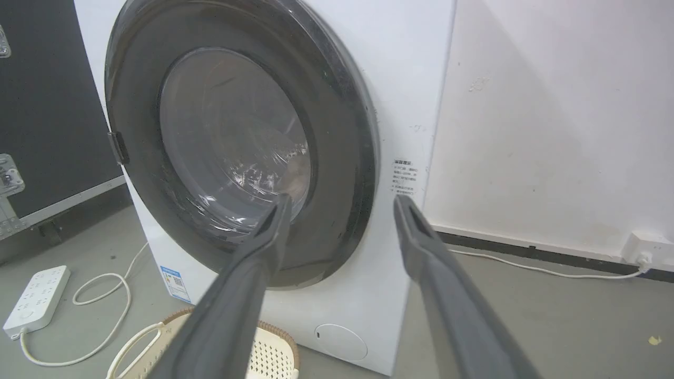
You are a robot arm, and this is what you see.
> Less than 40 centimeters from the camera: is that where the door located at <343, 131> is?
Yes.
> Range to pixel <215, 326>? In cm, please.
Approx. 6.1 centimeters.
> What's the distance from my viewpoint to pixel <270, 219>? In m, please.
Approx. 0.099 meters.
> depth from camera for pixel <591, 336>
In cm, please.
Approx. 61.4 centimeters.
